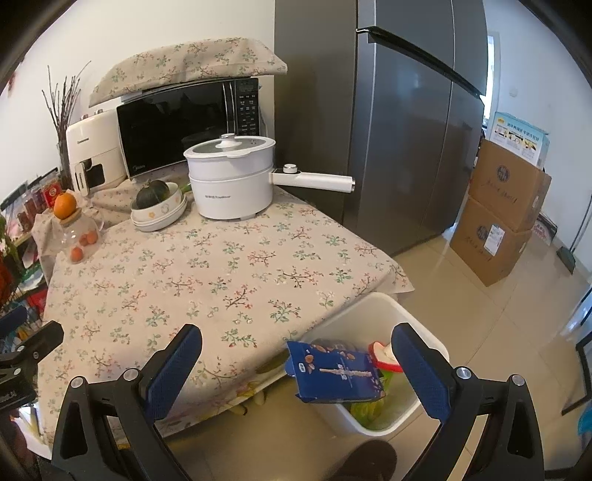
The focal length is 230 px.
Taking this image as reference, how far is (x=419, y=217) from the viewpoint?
83.9 centimetres

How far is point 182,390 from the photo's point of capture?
0.24m

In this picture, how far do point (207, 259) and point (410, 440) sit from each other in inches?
26.34

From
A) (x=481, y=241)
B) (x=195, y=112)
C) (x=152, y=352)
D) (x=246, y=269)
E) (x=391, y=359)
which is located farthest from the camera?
(x=481, y=241)

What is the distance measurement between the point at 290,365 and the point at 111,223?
2.448ft

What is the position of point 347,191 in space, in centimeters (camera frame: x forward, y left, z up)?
(53.3, -12.2, 16.8)

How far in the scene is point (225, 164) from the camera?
0.44 m

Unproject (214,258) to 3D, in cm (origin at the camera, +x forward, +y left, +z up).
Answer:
(44.4, 16.8, 0.2)

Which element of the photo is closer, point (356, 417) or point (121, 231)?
point (356, 417)

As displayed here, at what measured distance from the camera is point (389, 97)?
1.447ft

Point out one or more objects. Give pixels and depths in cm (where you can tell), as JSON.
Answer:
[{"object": "blue snack box", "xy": [335, 372], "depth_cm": 29.2}, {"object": "red-and-white wrapper", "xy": [383, 357], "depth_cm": 35.5}, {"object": "white trash bin", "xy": [422, 331]}]

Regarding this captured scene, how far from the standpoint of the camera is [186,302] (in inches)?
13.96

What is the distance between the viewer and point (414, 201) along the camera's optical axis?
0.76m

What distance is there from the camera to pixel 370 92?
425 mm

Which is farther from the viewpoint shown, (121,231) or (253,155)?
(121,231)

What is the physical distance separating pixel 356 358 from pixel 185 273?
35.1 centimetres

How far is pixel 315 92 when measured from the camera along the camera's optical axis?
59.6 centimetres

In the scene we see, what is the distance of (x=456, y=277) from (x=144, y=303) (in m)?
1.11
